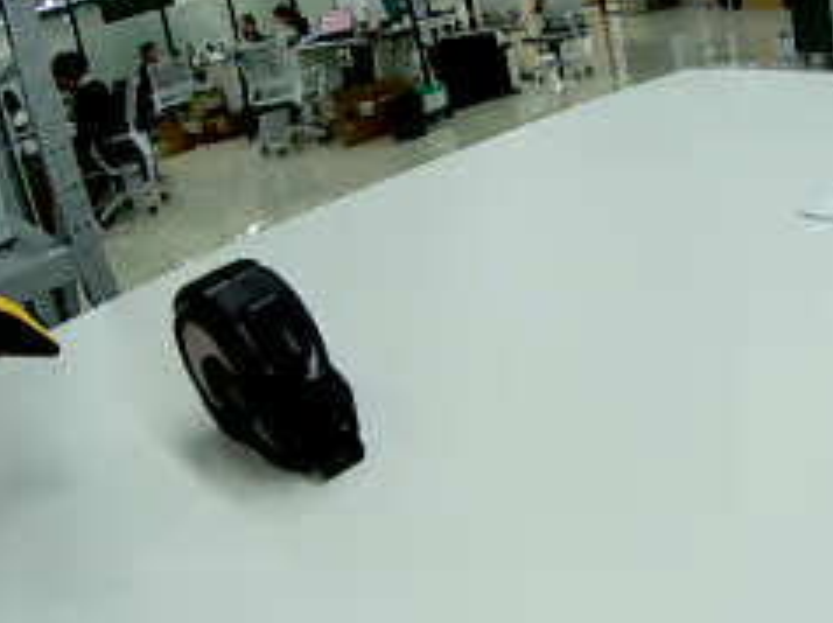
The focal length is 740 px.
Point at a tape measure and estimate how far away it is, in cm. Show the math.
Pixel: (246, 334)
Edges: (213, 275), (317, 473)
Apparent span = √((317 - 213)² + (473 - 275)²) = 224 px
Actual span ≈ 9.7 cm
Distance from the camera = focal length × actual span / apparent span = 740 × 9.7 / 224 = 32.0 cm
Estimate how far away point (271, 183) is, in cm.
431.5
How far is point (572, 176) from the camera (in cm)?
66.2
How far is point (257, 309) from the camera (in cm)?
30.8
